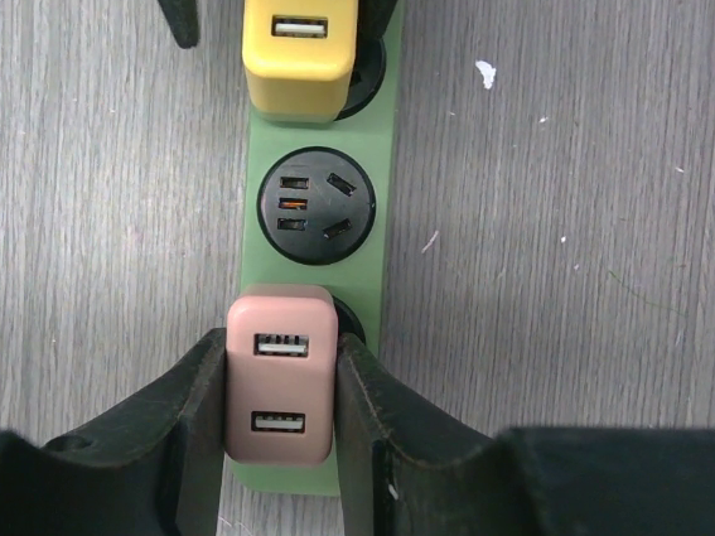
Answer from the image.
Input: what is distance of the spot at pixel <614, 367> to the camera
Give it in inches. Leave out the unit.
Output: 8.7
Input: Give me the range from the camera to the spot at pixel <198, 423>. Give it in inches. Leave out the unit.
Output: 3.8
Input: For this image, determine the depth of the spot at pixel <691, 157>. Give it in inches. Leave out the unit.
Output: 8.7
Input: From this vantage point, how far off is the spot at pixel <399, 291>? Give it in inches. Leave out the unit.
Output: 8.1
